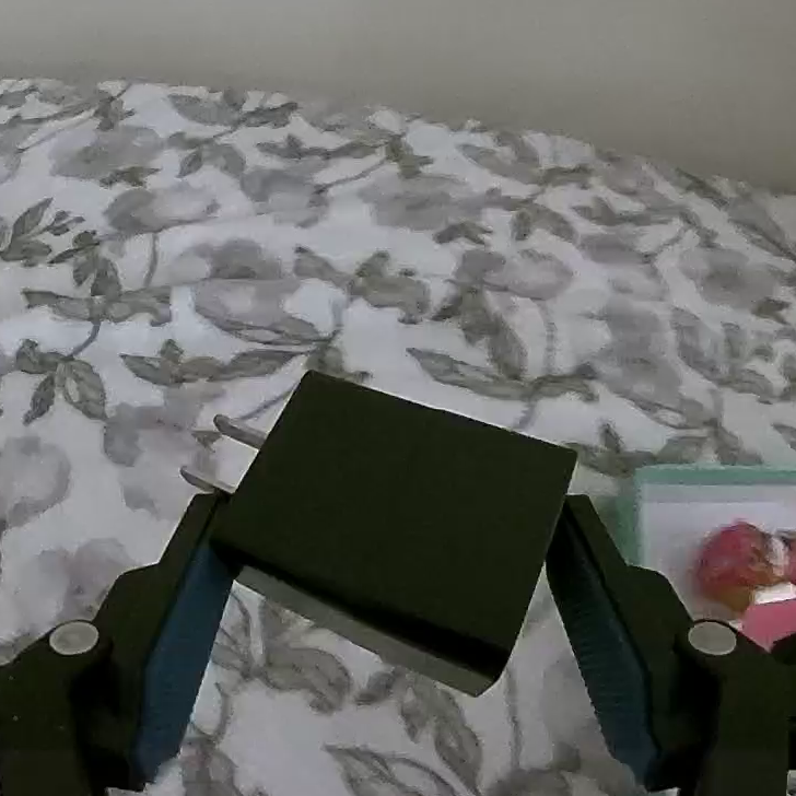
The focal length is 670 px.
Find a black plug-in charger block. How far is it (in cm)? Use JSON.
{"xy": [390, 512], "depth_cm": 10.7}
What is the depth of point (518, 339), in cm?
34.6
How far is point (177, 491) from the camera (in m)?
0.275
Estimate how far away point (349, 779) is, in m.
0.209
